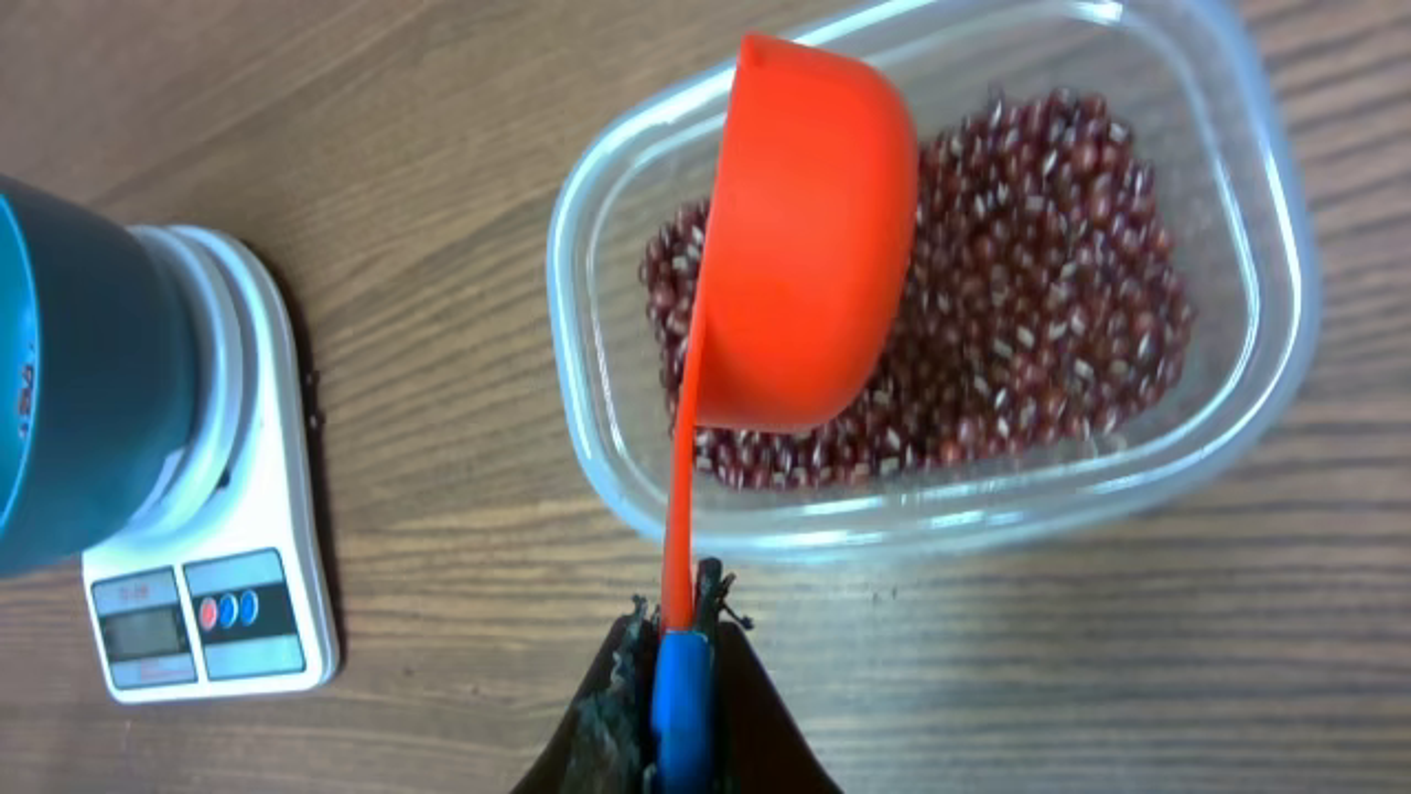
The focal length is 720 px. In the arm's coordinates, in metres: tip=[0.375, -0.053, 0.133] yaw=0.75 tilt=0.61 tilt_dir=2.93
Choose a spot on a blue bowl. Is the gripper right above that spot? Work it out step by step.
Blue bowl: pixel (95, 331)
Where the gripper would land: (818, 568)
Offset right in the image: about -0.257 m
Offset up in the image: about 0.066 m
Image right, in the arm's axes = (cos(yaw), sin(yaw)) = (cos(0.75), sin(0.75)) = (0.732, 0.682)
Image up, in the arm's axes = (-sin(yaw), cos(yaw)) = (-0.682, 0.732)
Move = offset right * image right + offset up * image up = -0.257 * (0.732, 0.682) + 0.066 * (-0.682, 0.732) = (-0.233, -0.127) m
Target = tip + move = (0.375, -0.053) + (-0.233, -0.127) = (0.142, -0.180) m
Length of the move = sqrt((-0.233)^2 + (-0.127)^2) = 0.265 m
Lined up (within 0.02 m)? 0.265 >= 0.02, so no
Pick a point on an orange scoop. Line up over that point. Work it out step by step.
Orange scoop: pixel (805, 252)
Where the gripper would land: (818, 568)
Offset right in the image: about 0.011 m
Offset up in the image: about 0.056 m
Image right, in the arm's axes = (cos(yaw), sin(yaw)) = (cos(0.75), sin(0.75)) = (0.732, 0.682)
Image up, in the arm's axes = (-sin(yaw), cos(yaw)) = (-0.682, 0.732)
Move = offset right * image right + offset up * image up = 0.011 * (0.732, 0.682) + 0.056 * (-0.682, 0.732) = (-0.030, 0.048) m
Target = tip + move = (0.375, -0.053) + (-0.030, 0.048) = (0.345, -0.005) m
Length of the move = sqrt((-0.030)^2 + 0.048^2) = 0.057 m
Lined up already (within 0.02 m)? 0.057 >= 0.02, so no
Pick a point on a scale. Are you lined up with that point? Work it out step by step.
Scale: pixel (203, 581)
Where the gripper would land: (818, 568)
Offset right in the image: about -0.298 m
Offset up in the image: about -0.037 m
Image right, in the arm's axes = (cos(yaw), sin(yaw)) = (cos(0.75), sin(0.75)) = (0.732, 0.682)
Image up, in the arm's axes = (-sin(yaw), cos(yaw)) = (-0.682, 0.732)
Move = offset right * image right + offset up * image up = -0.298 * (0.732, 0.682) + (-0.037) * (-0.682, 0.732) = (-0.193, -0.230) m
Target = tip + move = (0.375, -0.053) + (-0.193, -0.230) = (0.182, -0.283) m
Length of the move = sqrt((-0.193)^2 + (-0.230)^2) = 0.300 m
Lined up (within 0.02 m)? 0.300 >= 0.02, so no
